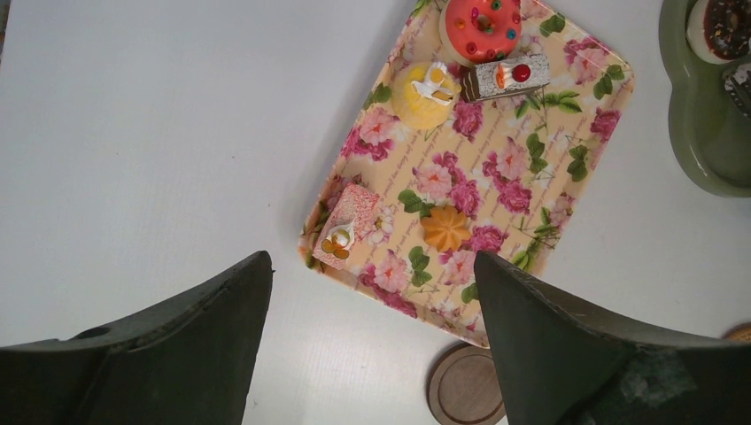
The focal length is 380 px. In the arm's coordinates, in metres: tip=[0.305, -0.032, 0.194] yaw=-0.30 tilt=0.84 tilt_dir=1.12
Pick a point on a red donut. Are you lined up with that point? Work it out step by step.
Red donut: at (481, 22)
Spot straight below the gripper: (344, 228)
Offset right in the image ≈ 0.112 m
Offset up in the image ≈ 0.163 m
Image right, in the arm's axes = (cos(yaw), sin(yaw)) = (cos(-0.30), sin(-0.30)) = (0.955, -0.296)
Image up, in the arm's axes = (-sin(yaw), cos(yaw)) = (0.296, 0.955)
Move = offset right · image right + offset up · image up = 0.112 · (0.955, -0.296) + 0.163 · (0.296, 0.955) = (0.155, 0.123) m
Goal = tip + move = (0.305, -0.032) + (0.155, 0.123) = (0.460, 0.091) m
Distance to move = √(0.155² + 0.123²) = 0.198 m
Lined up (within 0.02 m)? 0.198 ≥ 0.02, so no
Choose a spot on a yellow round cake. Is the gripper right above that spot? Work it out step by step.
Yellow round cake: at (423, 93)
Spot straight below the gripper: (344, 228)
Offset right in the image ≈ 0.063 m
Offset up in the image ≈ 0.104 m
Image right, in the arm's axes = (cos(yaw), sin(yaw)) = (cos(-0.30), sin(-0.30)) = (0.955, -0.296)
Image up, in the arm's axes = (-sin(yaw), cos(yaw)) = (0.296, 0.955)
Move = offset right · image right + offset up · image up = 0.063 · (0.955, -0.296) + 0.104 · (0.296, 0.955) = (0.091, 0.081) m
Goal = tip + move = (0.305, -0.032) + (0.091, 0.081) = (0.396, 0.049) m
Distance to move = √(0.091² + 0.081²) = 0.122 m
Lined up (within 0.02 m)? 0.122 ≥ 0.02, so no
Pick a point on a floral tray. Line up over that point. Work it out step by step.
Floral tray: at (504, 164)
Spot straight below the gripper: (344, 228)
Offset right in the image ≈ 0.148 m
Offset up in the image ≈ 0.052 m
Image right, in the arm's axes = (cos(yaw), sin(yaw)) = (cos(-0.30), sin(-0.30)) = (0.955, -0.296)
Image up, in the arm's axes = (-sin(yaw), cos(yaw)) = (0.296, 0.955)
Move = offset right · image right + offset up · image up = 0.148 · (0.955, -0.296) + 0.052 · (0.296, 0.955) = (0.157, 0.006) m
Goal = tip + move = (0.305, -0.032) + (0.157, 0.006) = (0.462, -0.026) m
Distance to move = √(0.157² + 0.006²) = 0.157 m
Already lined up (within 0.02 m)? 0.157 ≥ 0.02, so no
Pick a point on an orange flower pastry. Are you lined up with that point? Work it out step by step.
Orange flower pastry: at (446, 232)
Spot straight below the gripper: (344, 228)
Offset right in the image ≈ 0.093 m
Offset up in the image ≈ -0.008 m
Image right, in the arm's axes = (cos(yaw), sin(yaw)) = (cos(-0.30), sin(-0.30)) = (0.955, -0.296)
Image up, in the arm's axes = (-sin(yaw), cos(yaw)) = (0.296, 0.955)
Move = offset right · image right + offset up · image up = 0.093 · (0.955, -0.296) + (-0.008) · (0.296, 0.955) = (0.086, -0.035) m
Goal = tip + move = (0.305, -0.032) + (0.086, -0.035) = (0.391, -0.067) m
Distance to move = √(0.086² + (-0.035)²) = 0.093 m
Lined up (within 0.02 m)? 0.093 ≥ 0.02, so no
